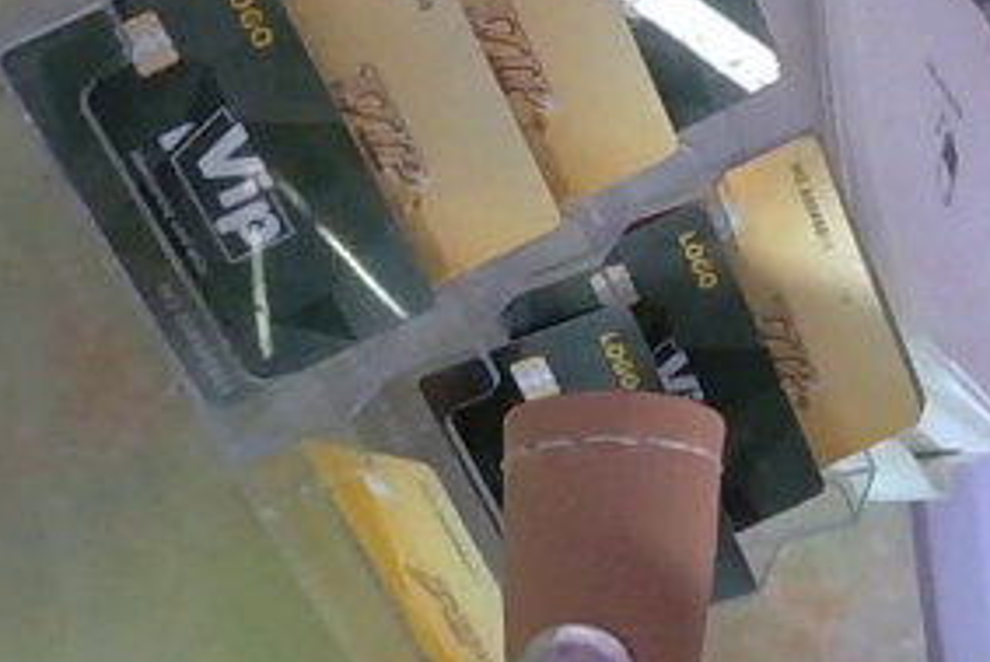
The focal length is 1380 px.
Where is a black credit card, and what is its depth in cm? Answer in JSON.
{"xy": [204, 145], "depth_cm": 27.6}
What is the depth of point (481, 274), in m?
0.308
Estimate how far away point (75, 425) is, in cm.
26.7
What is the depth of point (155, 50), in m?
0.269
